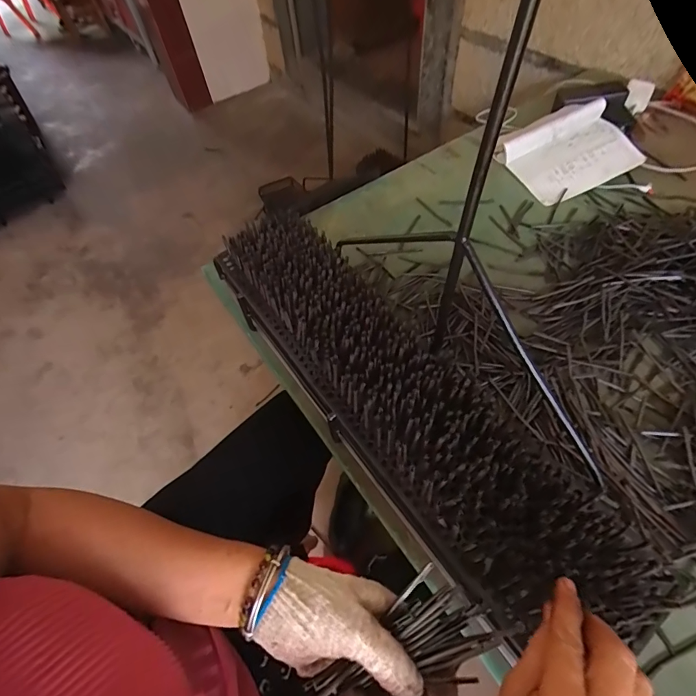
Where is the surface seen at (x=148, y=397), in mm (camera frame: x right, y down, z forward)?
(-666, 164, 1315)

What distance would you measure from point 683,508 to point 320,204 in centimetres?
68.9

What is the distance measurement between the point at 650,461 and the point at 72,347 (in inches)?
68.91

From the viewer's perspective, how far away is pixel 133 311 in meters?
1.533

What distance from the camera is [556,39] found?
1.044 metres

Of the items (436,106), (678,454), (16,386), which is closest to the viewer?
(678,454)

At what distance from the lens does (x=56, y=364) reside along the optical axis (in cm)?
146.2

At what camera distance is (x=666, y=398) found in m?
0.494

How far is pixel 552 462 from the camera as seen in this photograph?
1.137 feet

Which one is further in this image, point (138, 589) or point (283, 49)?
point (283, 49)

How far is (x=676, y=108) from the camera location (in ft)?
2.778

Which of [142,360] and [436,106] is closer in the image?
[142,360]

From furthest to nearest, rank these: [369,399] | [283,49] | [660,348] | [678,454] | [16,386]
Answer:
[283,49]
[16,386]
[660,348]
[678,454]
[369,399]

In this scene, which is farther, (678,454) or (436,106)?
(436,106)

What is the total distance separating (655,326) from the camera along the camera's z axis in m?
0.543

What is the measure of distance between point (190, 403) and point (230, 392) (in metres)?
0.144

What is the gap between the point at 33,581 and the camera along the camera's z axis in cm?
25.6

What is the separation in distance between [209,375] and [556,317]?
1.094 meters

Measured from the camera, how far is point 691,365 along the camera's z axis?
0.514 m

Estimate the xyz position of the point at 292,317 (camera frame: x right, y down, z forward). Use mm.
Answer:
(-70, -38, 493)

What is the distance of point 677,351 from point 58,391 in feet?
5.437

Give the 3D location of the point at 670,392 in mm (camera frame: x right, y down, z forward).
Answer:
(406, 57, 495)

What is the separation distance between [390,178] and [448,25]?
0.964 m
